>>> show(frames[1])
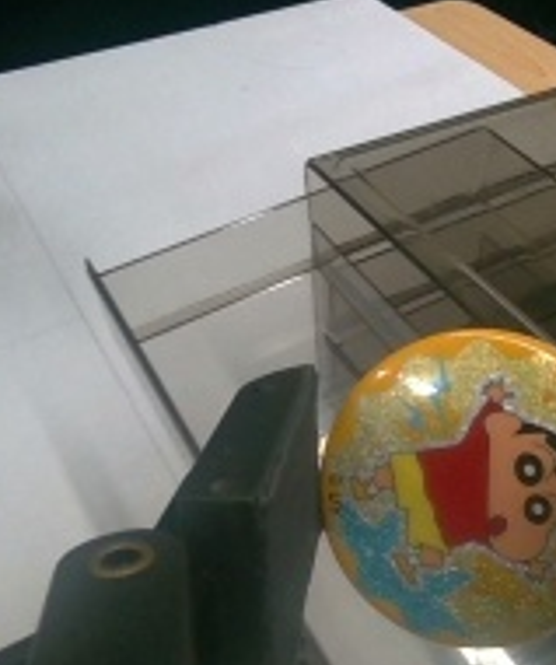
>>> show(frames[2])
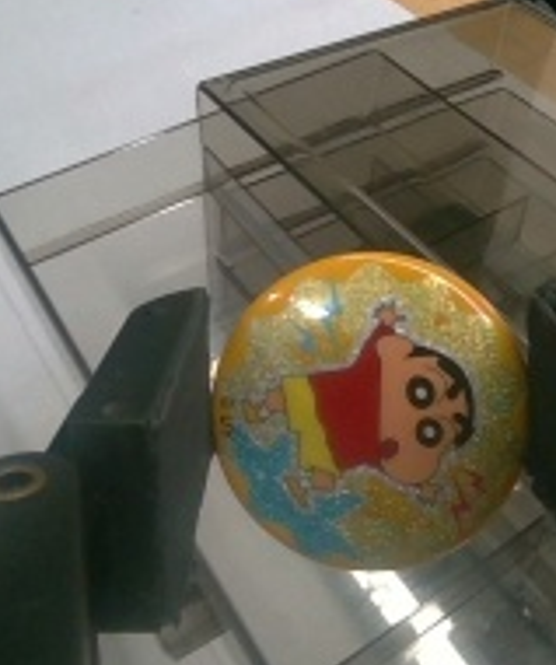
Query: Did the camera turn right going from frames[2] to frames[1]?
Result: No.
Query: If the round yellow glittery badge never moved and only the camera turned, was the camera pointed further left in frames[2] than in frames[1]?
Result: No.
